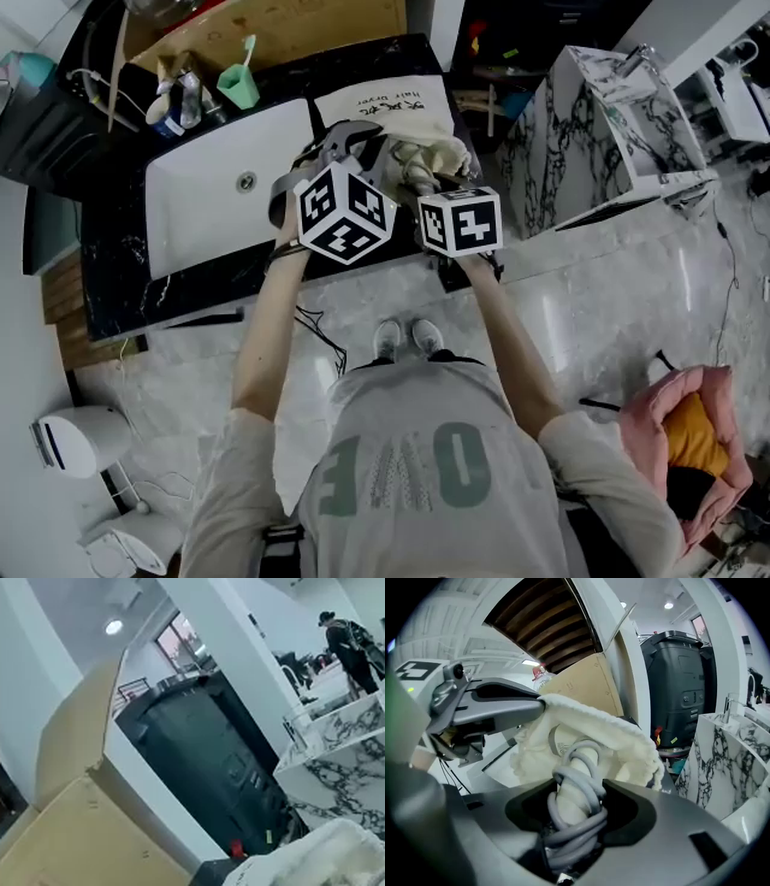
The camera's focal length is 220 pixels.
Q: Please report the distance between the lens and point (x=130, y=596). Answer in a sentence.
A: The range from the camera to point (x=130, y=596) is 5.56m.
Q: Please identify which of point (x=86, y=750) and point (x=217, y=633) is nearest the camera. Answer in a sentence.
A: Of point (x=86, y=750) and point (x=217, y=633), the lower depth value goes to point (x=86, y=750).
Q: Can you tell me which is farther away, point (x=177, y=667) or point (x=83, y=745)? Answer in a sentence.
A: Depth comparison of point (x=177, y=667) and point (x=83, y=745): the farther is point (x=177, y=667).
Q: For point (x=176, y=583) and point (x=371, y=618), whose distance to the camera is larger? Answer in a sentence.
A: Of point (x=176, y=583) and point (x=371, y=618), the camera is farther from point (x=371, y=618).
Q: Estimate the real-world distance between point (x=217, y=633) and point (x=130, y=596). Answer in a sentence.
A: The straight-line distance between point (x=217, y=633) and point (x=130, y=596) is 5.51m.
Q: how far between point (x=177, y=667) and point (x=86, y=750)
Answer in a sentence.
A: The estimated distance from point (x=86, y=750) to point (x=177, y=667) is 6.02m.
